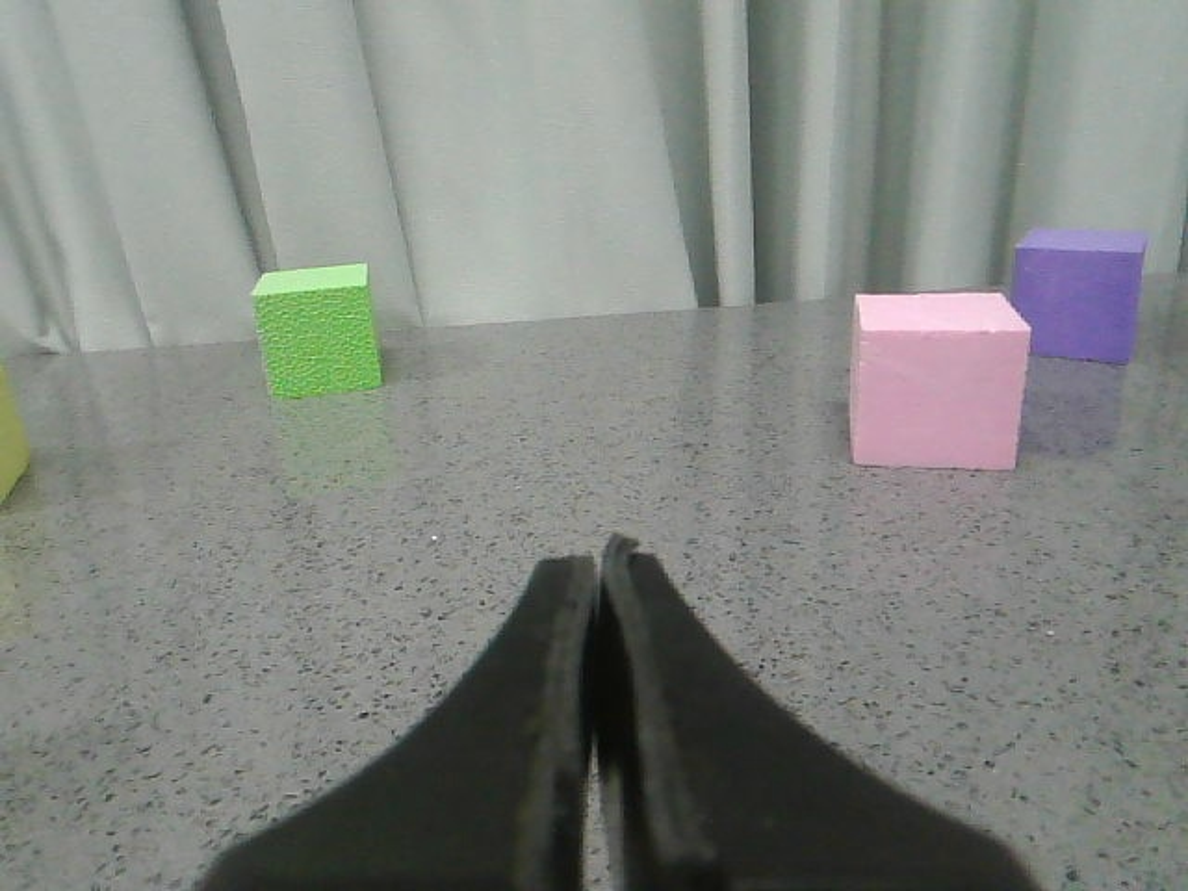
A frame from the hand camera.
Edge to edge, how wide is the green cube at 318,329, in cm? Approx. 6.2 cm
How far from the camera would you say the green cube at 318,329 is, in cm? Approx. 49.9 cm
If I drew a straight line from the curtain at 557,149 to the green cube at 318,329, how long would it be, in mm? Approx. 212 mm
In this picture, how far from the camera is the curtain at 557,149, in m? Approx. 0.610 m
